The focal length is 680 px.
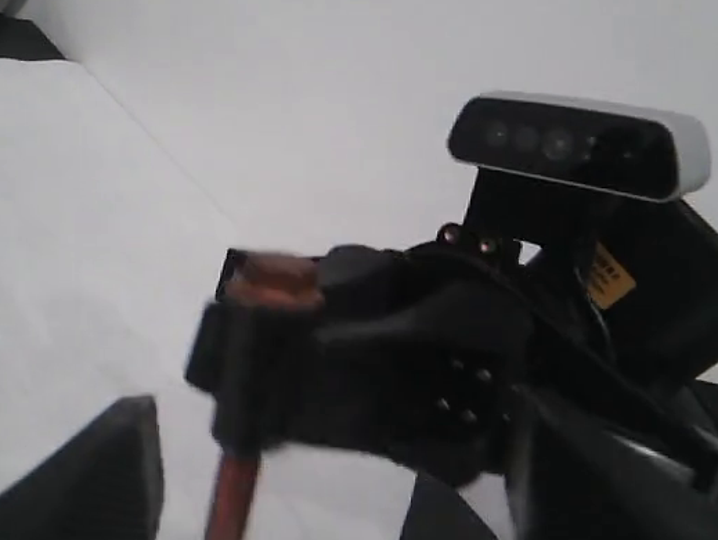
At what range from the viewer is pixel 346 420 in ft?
0.57

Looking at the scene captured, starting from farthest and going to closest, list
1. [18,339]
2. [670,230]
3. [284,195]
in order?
[284,195]
[18,339]
[670,230]

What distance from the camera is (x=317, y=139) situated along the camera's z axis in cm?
65.7

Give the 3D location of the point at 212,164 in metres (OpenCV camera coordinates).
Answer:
(-0.153, -0.110, 0.702)

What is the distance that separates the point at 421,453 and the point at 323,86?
1.668 feet

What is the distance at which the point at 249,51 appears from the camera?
0.65 m

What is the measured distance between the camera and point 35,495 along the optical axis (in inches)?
3.27

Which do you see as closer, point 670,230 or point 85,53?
point 670,230

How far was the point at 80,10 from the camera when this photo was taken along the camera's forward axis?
694 mm

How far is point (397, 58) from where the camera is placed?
0.61 meters

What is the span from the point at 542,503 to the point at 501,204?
0.14 meters

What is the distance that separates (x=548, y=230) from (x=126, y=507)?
17.0 cm

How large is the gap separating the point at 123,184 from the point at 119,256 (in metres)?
0.10

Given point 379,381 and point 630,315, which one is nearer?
point 379,381

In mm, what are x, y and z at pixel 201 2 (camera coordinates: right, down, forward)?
(-153, -260, 653)

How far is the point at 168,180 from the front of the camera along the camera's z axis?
28.20 inches

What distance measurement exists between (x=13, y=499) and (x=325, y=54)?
594mm

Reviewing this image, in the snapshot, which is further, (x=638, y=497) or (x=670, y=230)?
(x=670, y=230)

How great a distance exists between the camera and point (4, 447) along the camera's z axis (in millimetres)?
388

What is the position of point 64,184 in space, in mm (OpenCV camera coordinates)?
(-255, -74, 582)

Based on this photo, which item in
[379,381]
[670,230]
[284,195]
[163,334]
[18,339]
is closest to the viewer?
[379,381]

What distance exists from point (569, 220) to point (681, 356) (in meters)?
0.06

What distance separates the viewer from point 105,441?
96 millimetres
